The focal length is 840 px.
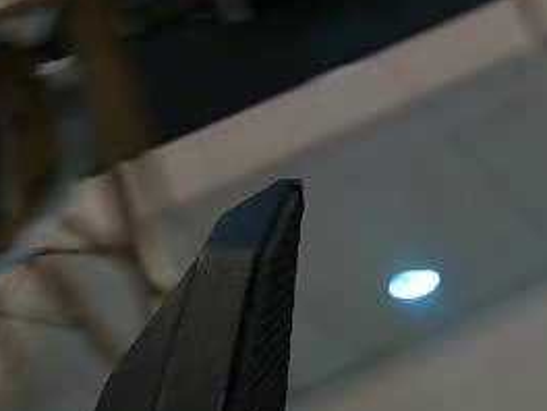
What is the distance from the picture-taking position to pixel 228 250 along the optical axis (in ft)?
0.288

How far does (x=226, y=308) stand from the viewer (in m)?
0.081

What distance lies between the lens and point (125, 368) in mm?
81

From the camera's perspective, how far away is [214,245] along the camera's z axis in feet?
0.294

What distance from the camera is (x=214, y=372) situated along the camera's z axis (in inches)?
2.96

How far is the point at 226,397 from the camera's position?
2.91 inches
